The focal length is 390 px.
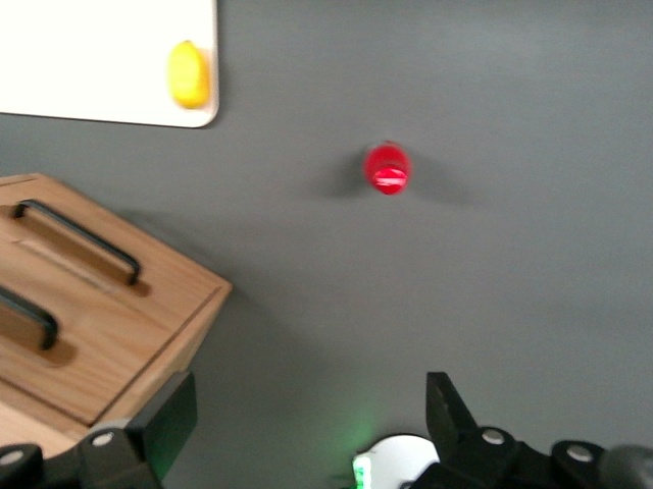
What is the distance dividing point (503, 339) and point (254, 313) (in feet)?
1.341

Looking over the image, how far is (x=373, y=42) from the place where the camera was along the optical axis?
0.505 m

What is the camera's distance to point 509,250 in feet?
1.914

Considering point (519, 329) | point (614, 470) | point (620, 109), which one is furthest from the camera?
point (519, 329)

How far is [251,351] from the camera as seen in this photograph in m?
0.679

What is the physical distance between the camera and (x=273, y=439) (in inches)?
29.20

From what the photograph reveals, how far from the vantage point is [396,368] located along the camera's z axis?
0.667 m

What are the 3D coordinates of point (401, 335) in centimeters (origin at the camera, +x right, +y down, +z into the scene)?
(11.5, 15.0, 64.6)

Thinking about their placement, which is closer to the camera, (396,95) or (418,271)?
(396,95)

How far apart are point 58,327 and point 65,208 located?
0.270 metres

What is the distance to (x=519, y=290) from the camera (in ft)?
1.980

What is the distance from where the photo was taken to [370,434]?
2.363ft

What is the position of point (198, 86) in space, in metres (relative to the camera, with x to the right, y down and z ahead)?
(-0.169, -0.203, 0.499)

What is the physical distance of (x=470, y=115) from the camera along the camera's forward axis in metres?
0.525

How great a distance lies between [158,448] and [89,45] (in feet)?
1.978

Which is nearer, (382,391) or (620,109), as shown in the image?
(620,109)

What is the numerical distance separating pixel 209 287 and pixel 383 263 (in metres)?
0.265

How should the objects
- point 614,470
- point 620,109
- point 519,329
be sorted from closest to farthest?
1. point 614,470
2. point 620,109
3. point 519,329

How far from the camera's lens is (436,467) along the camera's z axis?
79 millimetres

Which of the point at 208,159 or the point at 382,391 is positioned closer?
the point at 208,159

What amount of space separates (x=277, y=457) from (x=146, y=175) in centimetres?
57.2

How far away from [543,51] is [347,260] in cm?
38.1

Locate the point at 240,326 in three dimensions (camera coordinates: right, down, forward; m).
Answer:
(-0.154, 0.138, 0.663)
